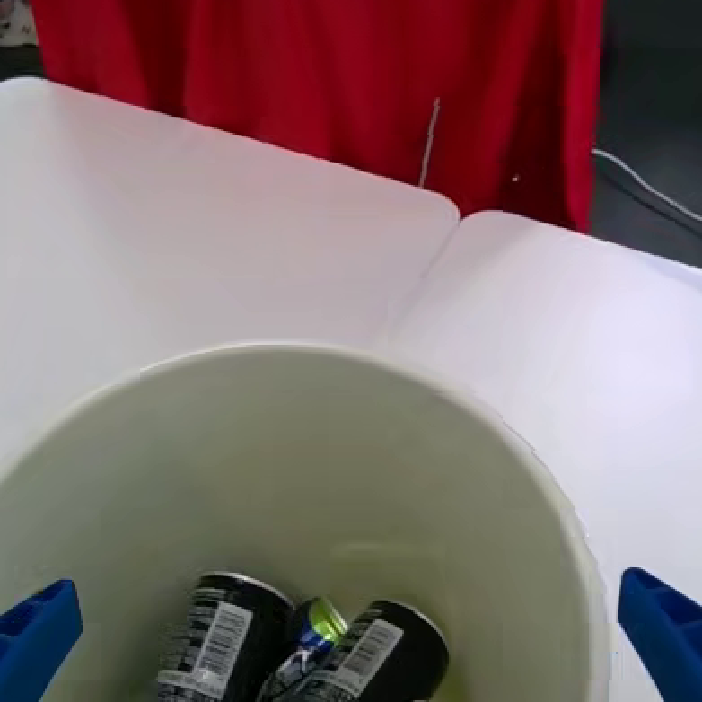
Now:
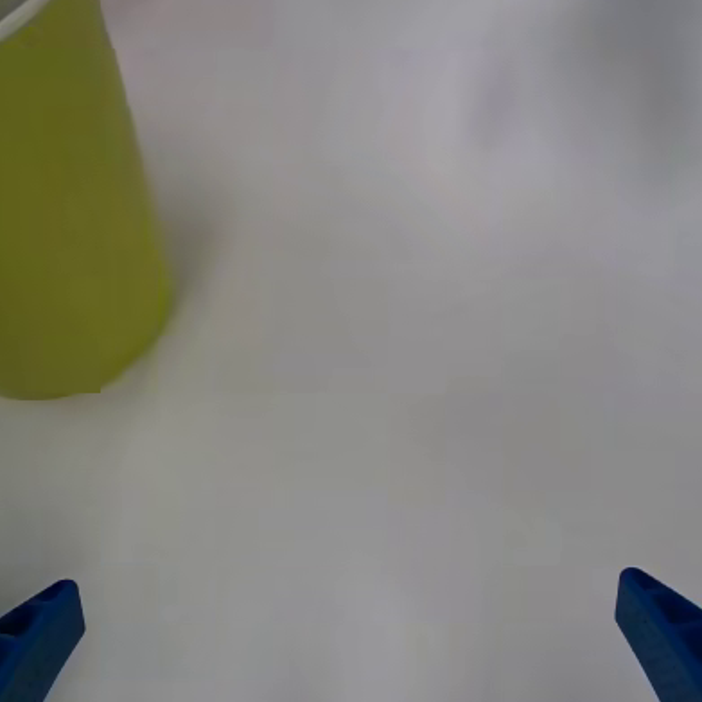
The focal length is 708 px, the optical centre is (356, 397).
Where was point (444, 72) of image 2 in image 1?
out of view
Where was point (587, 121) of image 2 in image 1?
out of view
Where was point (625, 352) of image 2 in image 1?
out of view
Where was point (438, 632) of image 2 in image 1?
out of view
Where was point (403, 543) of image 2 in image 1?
out of view
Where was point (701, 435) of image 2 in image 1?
out of view
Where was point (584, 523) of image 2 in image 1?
out of view
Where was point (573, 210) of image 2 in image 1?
out of view
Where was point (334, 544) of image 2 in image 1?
out of view
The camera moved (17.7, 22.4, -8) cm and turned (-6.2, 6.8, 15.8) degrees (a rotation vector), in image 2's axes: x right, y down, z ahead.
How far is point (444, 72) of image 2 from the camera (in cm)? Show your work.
Same point in image 1: out of view, so can't triangulate
Depth by eye ~ 59.0 cm
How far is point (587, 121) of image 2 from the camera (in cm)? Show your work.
Same point in image 1: out of view, so can't triangulate
Depth by eye ~ 54.6 cm
